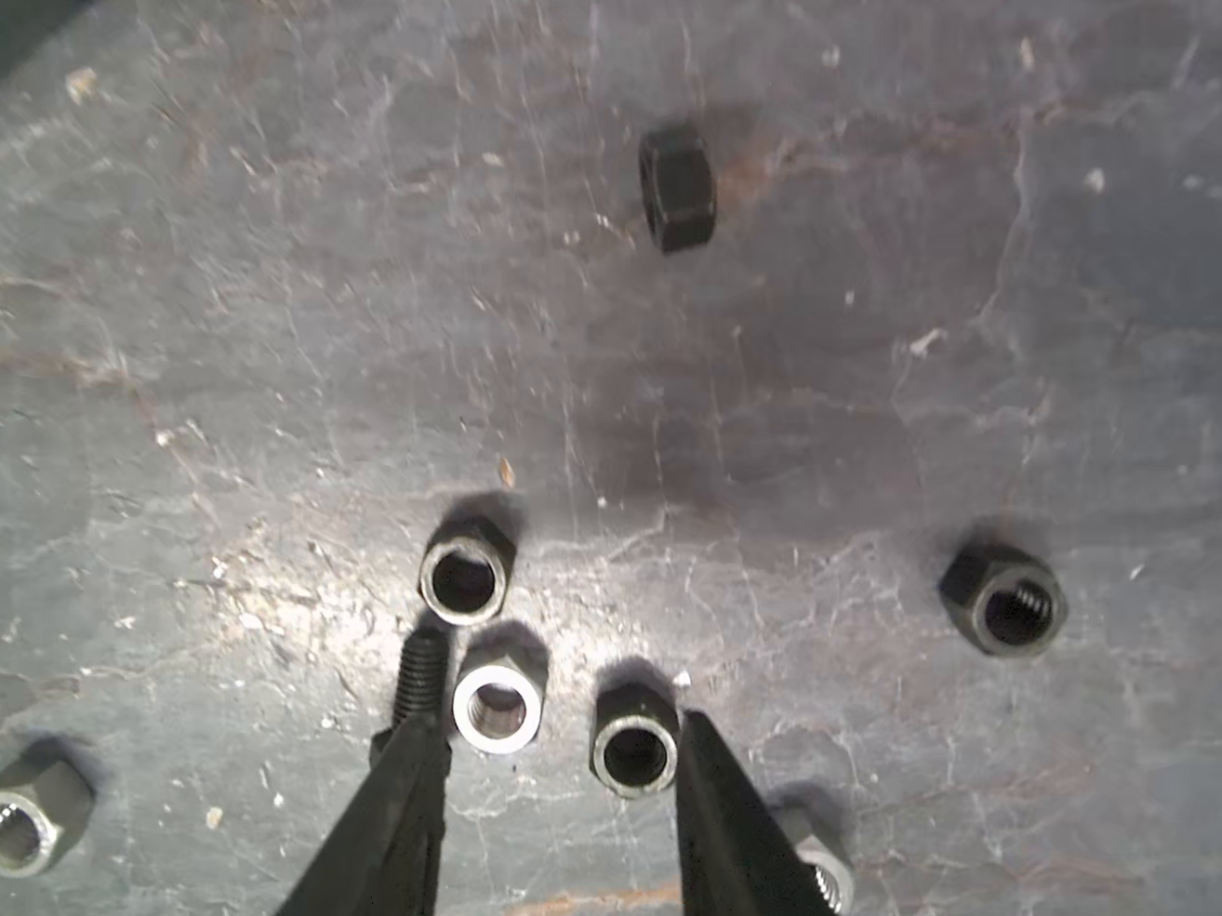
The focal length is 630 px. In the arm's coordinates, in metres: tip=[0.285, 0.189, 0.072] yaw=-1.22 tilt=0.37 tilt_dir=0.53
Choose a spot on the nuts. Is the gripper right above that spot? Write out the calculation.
Nuts: pixel (498, 705)
Where the gripper would land: (569, 594)
Error right in the picture: about -0.017 m
Error up in the picture: about -0.024 m
Picture right, in the arm's axes = (cos(yaw), sin(yaw)) = (cos(-1.22), sin(-1.22)) = (0.344, -0.939)
Picture up, in the arm's axes = (-sin(yaw), cos(yaw)) = (0.939, 0.344)
Move = error right * picture right + error up * picture up = -0.017 * (0.344, -0.939) + (-0.024) * (0.939, 0.344) = (-0.028, 0.008) m
Goal = tip + move = (0.285, 0.189) + (-0.028, 0.008) = (0.257, 0.197) m
Distance to move = sqrt((-0.028)^2 + 0.008^2) = 0.029 m
Lined up (within 0.02 m)? 0.029 >= 0.02, so no
